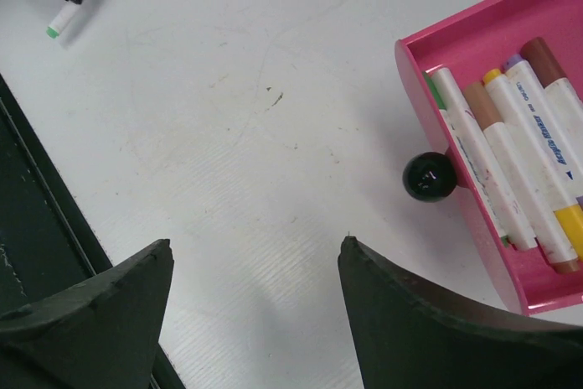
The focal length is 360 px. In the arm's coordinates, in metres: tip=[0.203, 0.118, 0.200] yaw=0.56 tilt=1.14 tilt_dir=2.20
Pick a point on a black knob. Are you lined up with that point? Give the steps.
Black knob: pixel (429, 172)
Spot straight below the gripper: (286, 276)
Error right in the image: about 0.092 m
Error up in the image: about 0.051 m
Image right, in the arm's axes = (cos(yaw), sin(yaw)) = (cos(0.56), sin(0.56)) = (0.847, 0.531)
Image up, in the arm's axes = (-sin(yaw), cos(yaw)) = (-0.531, 0.847)
Move = error right * image right + error up * image up = 0.092 * (0.847, 0.531) + 0.051 * (-0.531, 0.847) = (0.051, 0.092) m
New position = tip + move = (0.203, 0.118) + (0.051, 0.092) = (0.254, 0.210) m
Distance to move = sqrt(0.051^2 + 0.092^2) = 0.105 m
Lined up (within 0.02 m)? 0.105 >= 0.02, so no
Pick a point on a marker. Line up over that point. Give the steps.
Marker: pixel (505, 205)
Spot straight below the gripper: (286, 276)
Error right in the image: about 0.134 m
Error up in the image: about 0.032 m
Image right, in the arm's axes = (cos(yaw), sin(yaw)) = (cos(0.56), sin(0.56)) = (0.847, 0.531)
Image up, in the arm's axes = (-sin(yaw), cos(yaw)) = (-0.531, 0.847)
Move = error right * image right + error up * image up = 0.134 * (0.847, 0.531) + 0.032 * (-0.531, 0.847) = (0.097, 0.098) m
New position = tip + move = (0.203, 0.118) + (0.097, 0.098) = (0.300, 0.216) m
Distance to move = sqrt(0.097^2 + 0.098^2) = 0.138 m
Lined up to begin with (within 0.02 m)? 0.138 >= 0.02, so no
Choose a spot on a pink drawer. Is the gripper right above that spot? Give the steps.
Pink drawer: pixel (468, 44)
Spot straight below the gripper: (286, 276)
Error right in the image: about 0.128 m
Error up in the image: about 0.138 m
Image right, in the arm's axes = (cos(yaw), sin(yaw)) = (cos(0.56), sin(0.56)) = (0.847, 0.531)
Image up, in the arm's axes = (-sin(yaw), cos(yaw)) = (-0.531, 0.847)
Move = error right * image right + error up * image up = 0.128 * (0.847, 0.531) + 0.138 * (-0.531, 0.847) = (0.035, 0.185) m
New position = tip + move = (0.203, 0.118) + (0.035, 0.185) = (0.238, 0.303) m
Distance to move = sqrt(0.035^2 + 0.185^2) = 0.188 m
Lined up (within 0.02 m)? 0.188 >= 0.02, so no
